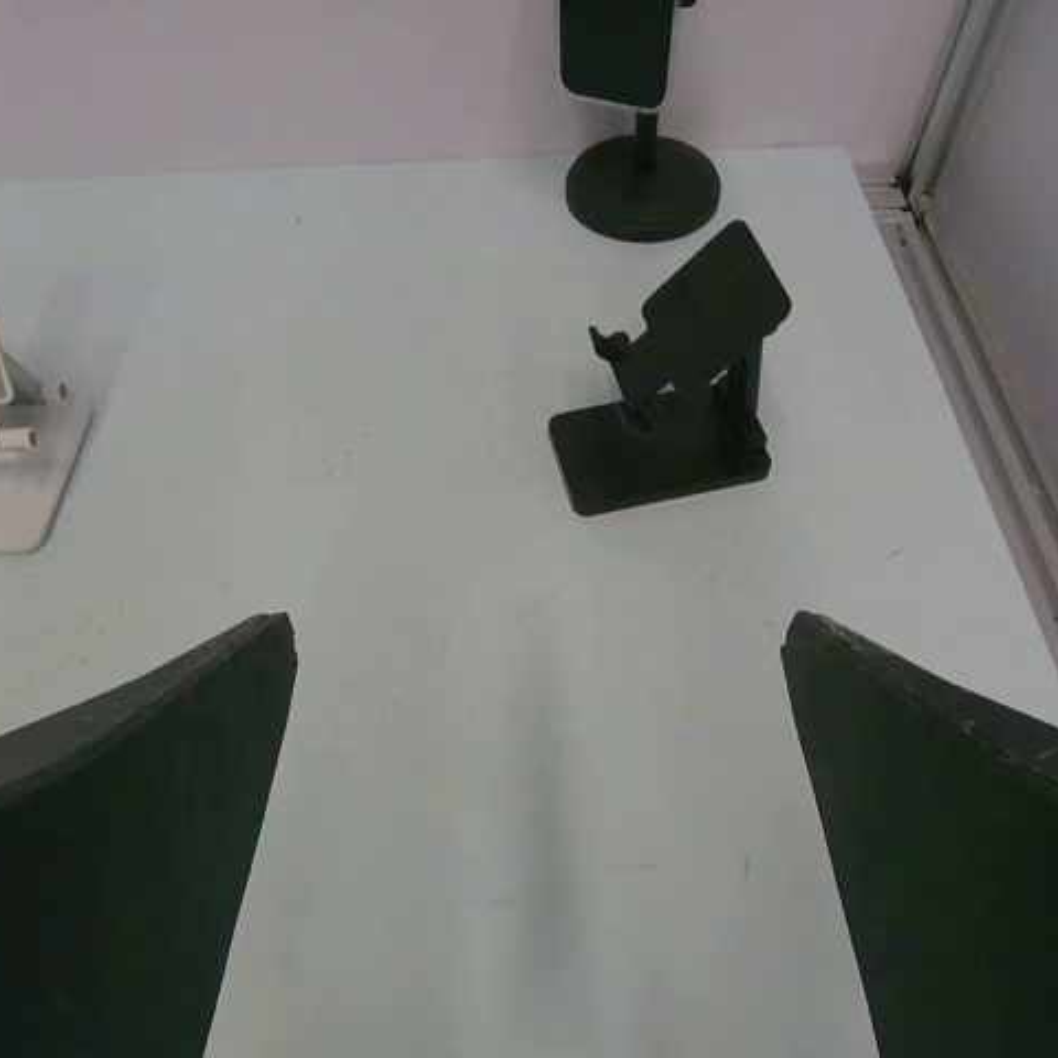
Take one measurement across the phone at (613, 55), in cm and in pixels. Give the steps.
True size: about 6.9 cm
Edges: (560, 55), (671, 55)
Size in the image = 671 - 560 = 111 px
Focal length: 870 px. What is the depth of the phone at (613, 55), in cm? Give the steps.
Distance = focal length * true size / size in the image = 870 * 6.9 / 111 = 54.1 cm
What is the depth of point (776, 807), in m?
0.377
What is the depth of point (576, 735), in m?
0.399
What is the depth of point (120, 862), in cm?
9.0
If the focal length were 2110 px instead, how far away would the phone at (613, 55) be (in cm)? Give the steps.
Distance = focal length * true size / size in the image = 2110 * 6.9 / 111 = 131.2 cm
